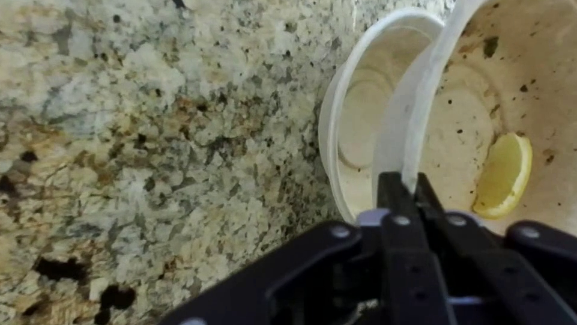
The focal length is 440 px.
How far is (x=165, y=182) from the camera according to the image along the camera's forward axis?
30.0 centimetres

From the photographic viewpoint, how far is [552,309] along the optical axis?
3.13 inches

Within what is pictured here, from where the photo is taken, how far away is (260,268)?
106mm

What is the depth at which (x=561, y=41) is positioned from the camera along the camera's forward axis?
23.9 cm

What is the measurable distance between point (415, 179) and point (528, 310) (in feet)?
0.262

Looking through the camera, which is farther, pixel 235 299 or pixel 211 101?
pixel 211 101

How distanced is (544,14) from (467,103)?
0.062m

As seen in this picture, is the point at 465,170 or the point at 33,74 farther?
the point at 465,170

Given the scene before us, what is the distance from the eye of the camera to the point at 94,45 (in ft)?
0.862

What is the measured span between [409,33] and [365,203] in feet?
0.529

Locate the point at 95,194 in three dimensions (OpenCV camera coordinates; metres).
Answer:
(-0.115, 0.019, 0.273)

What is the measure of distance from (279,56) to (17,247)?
213 millimetres

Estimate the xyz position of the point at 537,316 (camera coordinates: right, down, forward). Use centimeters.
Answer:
(4.6, 2.8, 7.7)

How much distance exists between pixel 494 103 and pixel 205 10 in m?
0.199

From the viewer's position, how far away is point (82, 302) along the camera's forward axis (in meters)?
0.278

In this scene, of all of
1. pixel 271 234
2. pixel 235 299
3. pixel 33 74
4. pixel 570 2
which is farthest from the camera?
pixel 271 234

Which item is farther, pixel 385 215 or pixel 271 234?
pixel 271 234

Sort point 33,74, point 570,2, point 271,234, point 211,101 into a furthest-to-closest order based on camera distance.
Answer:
point 271,234 → point 211,101 → point 33,74 → point 570,2

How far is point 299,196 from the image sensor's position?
1.252 feet

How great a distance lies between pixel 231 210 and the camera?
0.338 meters

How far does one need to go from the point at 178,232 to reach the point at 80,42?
0.134 meters

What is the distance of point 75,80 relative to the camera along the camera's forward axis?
25.9 cm

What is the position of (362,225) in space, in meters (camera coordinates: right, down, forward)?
(0.023, 0.019, 0.133)
